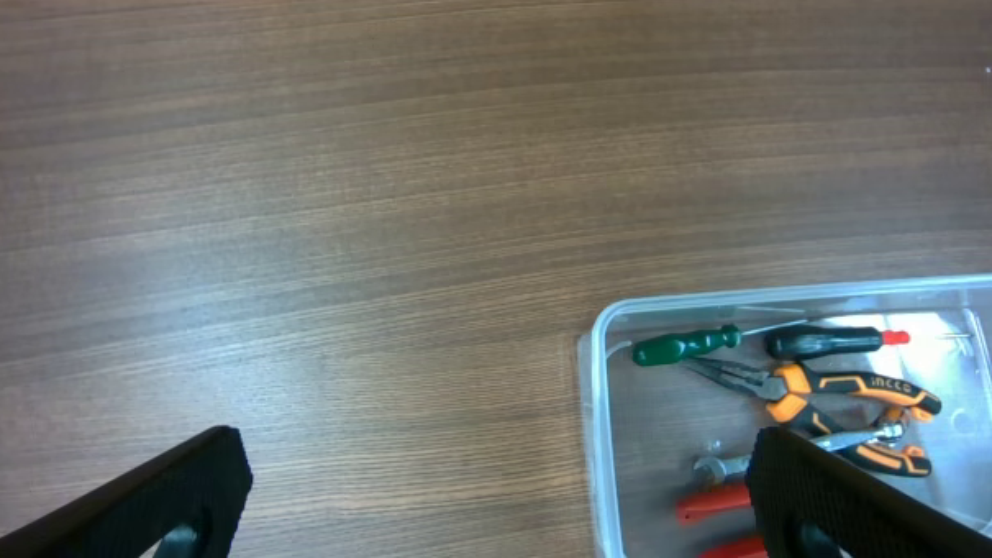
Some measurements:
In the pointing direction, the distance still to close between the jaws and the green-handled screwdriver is 211 mm.
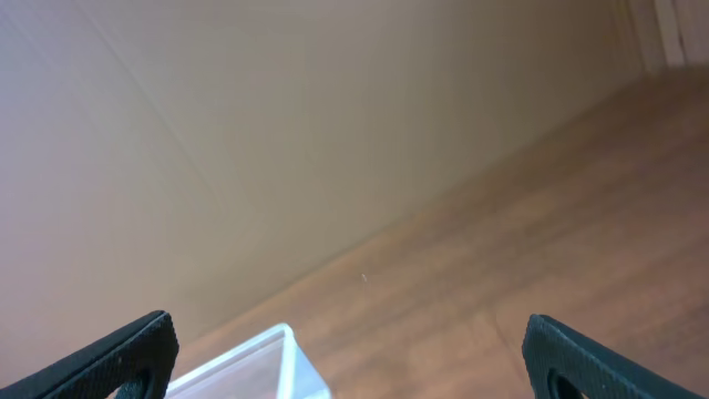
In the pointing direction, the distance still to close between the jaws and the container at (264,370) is 205 mm.
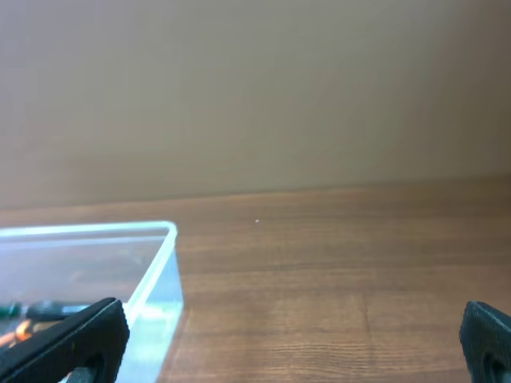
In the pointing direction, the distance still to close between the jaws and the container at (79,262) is 221 mm.
